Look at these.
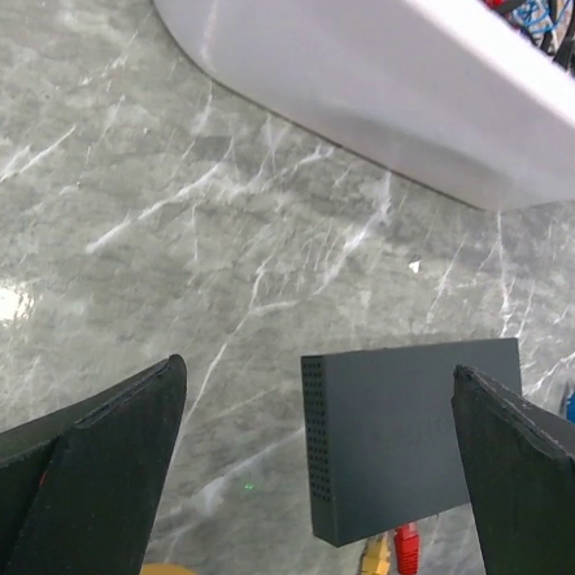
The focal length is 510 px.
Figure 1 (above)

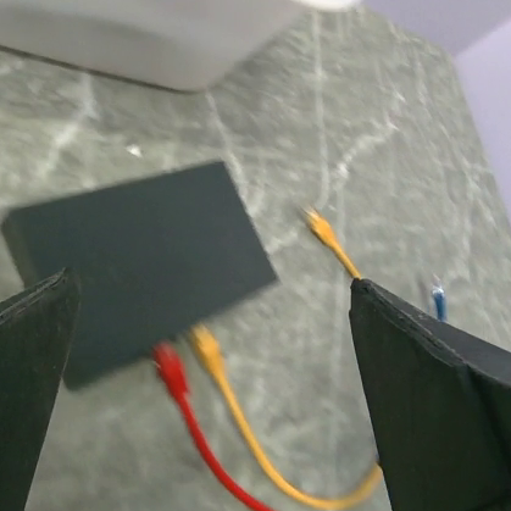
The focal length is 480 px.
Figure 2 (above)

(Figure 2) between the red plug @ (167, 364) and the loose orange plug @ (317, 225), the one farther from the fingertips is the loose orange plug.
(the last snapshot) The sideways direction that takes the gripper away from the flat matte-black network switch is right.
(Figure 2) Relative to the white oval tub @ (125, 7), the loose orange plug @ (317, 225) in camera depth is farther.
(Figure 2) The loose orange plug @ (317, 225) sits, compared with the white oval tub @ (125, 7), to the right in the photo.
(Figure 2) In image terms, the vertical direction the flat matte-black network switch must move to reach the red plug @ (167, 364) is down.
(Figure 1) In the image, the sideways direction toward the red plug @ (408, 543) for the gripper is right.
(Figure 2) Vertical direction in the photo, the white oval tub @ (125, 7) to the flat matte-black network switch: down.
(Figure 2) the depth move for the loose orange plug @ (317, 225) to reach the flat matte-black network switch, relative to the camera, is closer
